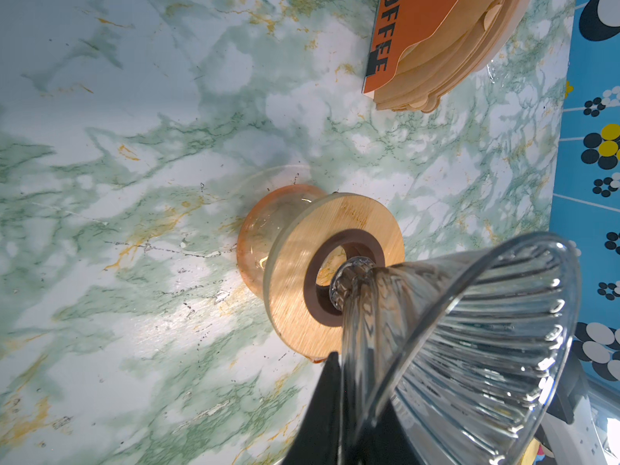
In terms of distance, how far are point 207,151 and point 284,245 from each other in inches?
4.41

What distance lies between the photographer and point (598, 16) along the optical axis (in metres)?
0.367

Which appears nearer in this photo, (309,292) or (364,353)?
(364,353)

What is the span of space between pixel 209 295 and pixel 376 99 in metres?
0.229

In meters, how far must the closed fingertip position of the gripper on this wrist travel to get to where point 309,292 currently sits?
0.061

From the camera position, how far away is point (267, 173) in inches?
9.01

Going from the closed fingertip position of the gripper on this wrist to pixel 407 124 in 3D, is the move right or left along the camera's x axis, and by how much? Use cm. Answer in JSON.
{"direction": "right", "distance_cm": 9.7}

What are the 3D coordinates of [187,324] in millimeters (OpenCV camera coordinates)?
(-96, 68, 234)

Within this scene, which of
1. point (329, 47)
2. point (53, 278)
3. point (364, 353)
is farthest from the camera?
point (329, 47)

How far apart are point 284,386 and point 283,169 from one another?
0.211 meters

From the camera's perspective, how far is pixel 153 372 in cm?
23.4

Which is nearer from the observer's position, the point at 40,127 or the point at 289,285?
the point at 289,285

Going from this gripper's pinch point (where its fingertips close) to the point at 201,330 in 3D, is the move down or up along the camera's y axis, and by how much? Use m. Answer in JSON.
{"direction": "down", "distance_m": 0.031}

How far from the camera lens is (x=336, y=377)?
0.266 ft

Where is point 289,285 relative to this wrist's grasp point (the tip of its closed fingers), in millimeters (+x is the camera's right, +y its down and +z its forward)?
(-24, -19, 52)

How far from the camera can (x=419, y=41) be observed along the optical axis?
18.3cm

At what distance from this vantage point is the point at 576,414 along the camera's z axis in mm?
307

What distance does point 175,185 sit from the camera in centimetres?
20.6

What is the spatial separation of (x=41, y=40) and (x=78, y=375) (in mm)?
197

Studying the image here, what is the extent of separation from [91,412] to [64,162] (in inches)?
6.55

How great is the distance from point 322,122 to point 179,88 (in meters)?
0.112

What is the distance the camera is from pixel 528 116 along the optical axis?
0.371 meters

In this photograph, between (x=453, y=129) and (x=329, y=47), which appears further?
(x=453, y=129)

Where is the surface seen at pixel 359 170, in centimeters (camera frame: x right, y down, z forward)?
(5.4, -6.2, 26.5)

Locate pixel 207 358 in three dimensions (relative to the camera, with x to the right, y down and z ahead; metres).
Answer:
(-0.086, 0.101, 0.249)

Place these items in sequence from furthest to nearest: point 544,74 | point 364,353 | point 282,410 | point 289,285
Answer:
point 544,74 > point 282,410 > point 289,285 > point 364,353

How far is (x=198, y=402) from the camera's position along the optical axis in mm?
256
